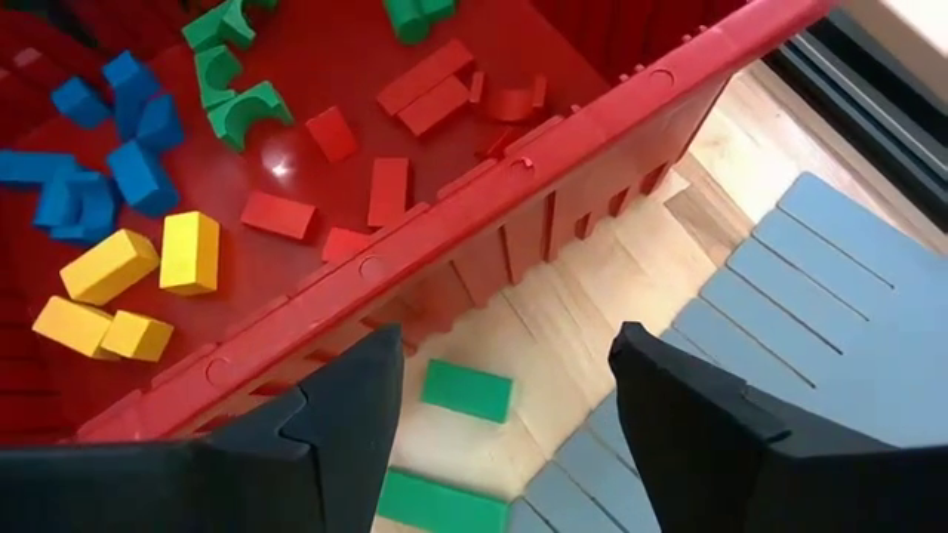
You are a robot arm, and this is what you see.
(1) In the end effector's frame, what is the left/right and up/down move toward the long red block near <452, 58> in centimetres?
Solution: Left by 2.9 centimeters, up by 7.5 centimeters.
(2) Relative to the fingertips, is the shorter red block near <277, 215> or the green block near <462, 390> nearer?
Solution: The green block.
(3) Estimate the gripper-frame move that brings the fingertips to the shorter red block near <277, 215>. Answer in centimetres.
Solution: Left by 17.2 centimeters, down by 4.8 centimeters, forward by 29.0 centimeters.
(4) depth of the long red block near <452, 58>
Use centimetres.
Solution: 42.4 centimeters.
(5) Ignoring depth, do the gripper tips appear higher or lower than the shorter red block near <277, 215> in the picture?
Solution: Lower.
